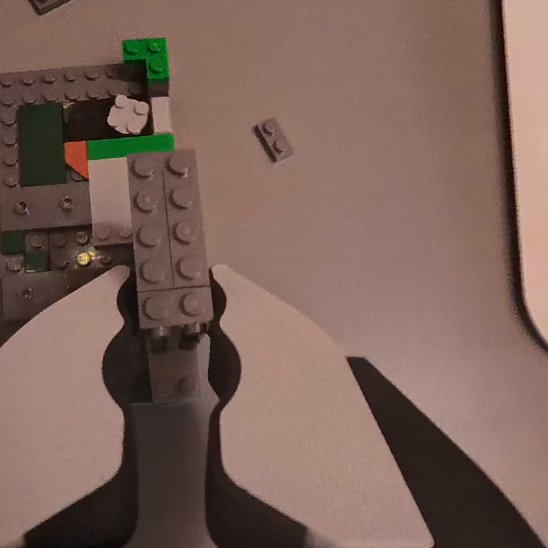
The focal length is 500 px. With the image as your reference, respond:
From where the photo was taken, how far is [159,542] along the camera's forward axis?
0.156 m

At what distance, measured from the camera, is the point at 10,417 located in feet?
0.238

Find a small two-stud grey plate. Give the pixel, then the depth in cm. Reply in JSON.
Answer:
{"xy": [272, 139], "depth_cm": 19.6}

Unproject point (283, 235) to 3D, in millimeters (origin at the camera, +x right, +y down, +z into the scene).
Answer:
(1, -13, 191)

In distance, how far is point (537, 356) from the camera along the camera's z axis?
0.663ft

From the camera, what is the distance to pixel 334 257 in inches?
7.62

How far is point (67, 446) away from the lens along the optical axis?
70 millimetres

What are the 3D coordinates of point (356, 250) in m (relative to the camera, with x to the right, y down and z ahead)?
(0.028, -0.007, 0.196)

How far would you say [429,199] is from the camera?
0.208m

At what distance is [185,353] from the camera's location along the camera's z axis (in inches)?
5.90

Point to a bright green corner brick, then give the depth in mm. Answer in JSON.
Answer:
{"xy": [147, 55], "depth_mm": 178}

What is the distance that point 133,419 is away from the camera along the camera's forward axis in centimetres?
16.3
